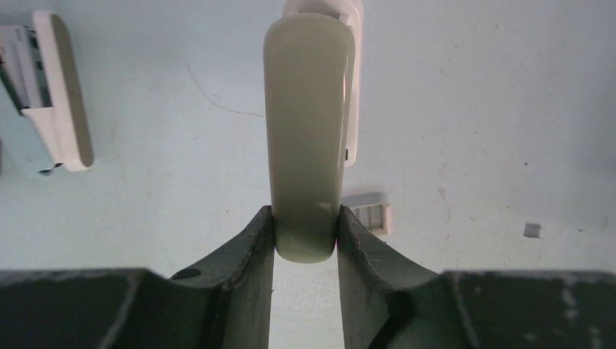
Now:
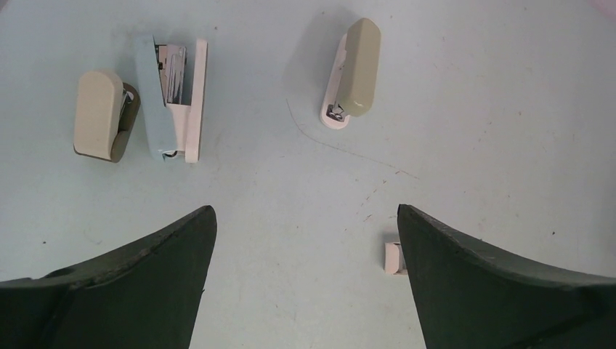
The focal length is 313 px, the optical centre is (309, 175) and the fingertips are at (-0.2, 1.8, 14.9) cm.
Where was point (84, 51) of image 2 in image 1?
out of view
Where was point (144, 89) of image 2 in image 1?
out of view
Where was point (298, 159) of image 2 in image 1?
[215, 137]
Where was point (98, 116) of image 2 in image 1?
out of view
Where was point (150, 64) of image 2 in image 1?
out of view
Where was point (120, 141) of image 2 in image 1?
out of view
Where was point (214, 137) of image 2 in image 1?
[106, 131]
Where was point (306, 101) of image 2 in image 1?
[213, 63]
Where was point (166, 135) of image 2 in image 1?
[34, 150]
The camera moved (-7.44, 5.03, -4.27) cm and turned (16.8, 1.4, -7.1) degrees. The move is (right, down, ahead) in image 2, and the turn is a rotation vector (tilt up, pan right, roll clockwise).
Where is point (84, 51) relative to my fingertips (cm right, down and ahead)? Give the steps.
Same point in image 1: out of view, so can't triangulate
Estimated depth ≈ 25.3 cm
Right of the camera ≈ -18.4 cm
Down from the camera ≈ -10.2 cm
From the fingertips = (right, down, depth) - fingertips = (-18.4, -10.2, 25.3) - (-0.2, 1.8, 14.9) = (-18.2, -12.0, 10.4) cm
Between the fingers? no
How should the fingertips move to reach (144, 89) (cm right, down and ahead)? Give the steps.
Same point in image 1: out of view, so can't triangulate
Estimated depth ≈ 23.8 cm
Right of the camera = (x - centre x) × depth / focal length = (144 - 309) × 23.8 / 313 = -12.5 cm
Down from the camera = (y - centre y) × depth / focal length = (89 - 175) × 23.8 / 313 = -6.5 cm
From the fingertips = (right, down, depth) - fingertips = (-12.5, -6.5, 23.8) - (-0.2, 1.8, 14.9) = (-12.3, -8.3, 8.9) cm
Between the fingers? no
